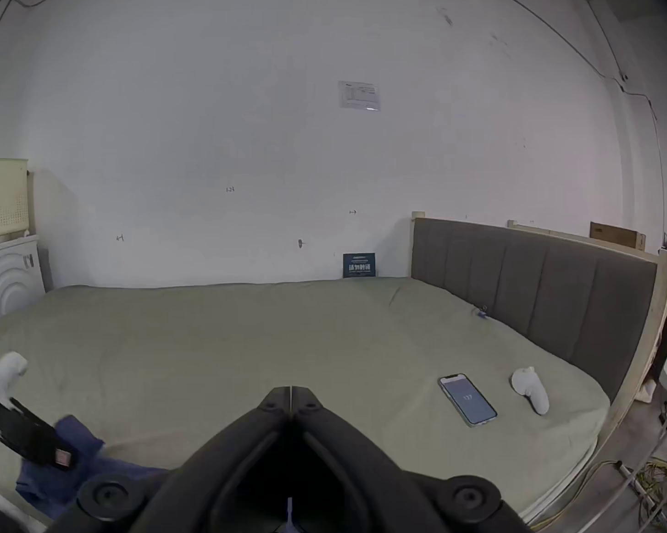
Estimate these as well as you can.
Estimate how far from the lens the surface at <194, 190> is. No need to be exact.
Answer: 1.12 m
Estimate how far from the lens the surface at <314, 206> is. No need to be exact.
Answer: 1.28 m
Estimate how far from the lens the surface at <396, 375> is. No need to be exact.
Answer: 0.53 m
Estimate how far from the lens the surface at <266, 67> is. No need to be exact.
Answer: 1.07 m
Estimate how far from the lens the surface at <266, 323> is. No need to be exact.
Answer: 0.77 m
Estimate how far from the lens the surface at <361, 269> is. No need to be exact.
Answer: 1.40 m
